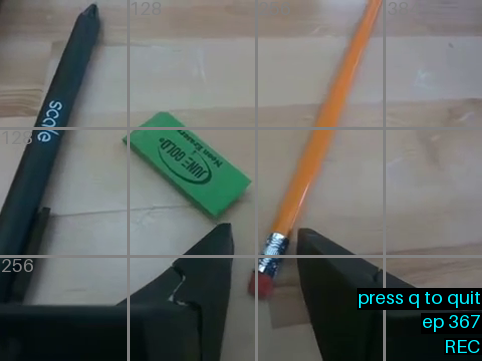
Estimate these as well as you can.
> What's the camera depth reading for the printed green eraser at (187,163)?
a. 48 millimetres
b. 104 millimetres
b
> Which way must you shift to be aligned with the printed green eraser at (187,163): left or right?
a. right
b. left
b
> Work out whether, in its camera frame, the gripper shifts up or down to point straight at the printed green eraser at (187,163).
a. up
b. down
a
